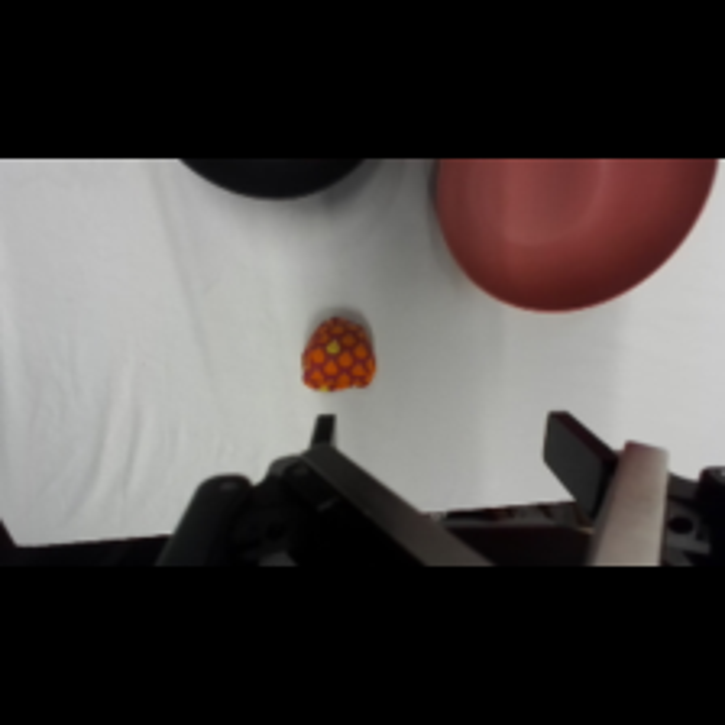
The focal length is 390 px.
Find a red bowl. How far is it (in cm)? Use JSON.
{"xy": [568, 228], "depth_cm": 31.4}
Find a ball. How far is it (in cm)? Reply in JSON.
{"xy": [338, 354], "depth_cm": 31.3}
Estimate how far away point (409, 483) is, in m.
0.42
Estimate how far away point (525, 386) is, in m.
0.37
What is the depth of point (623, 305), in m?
0.34
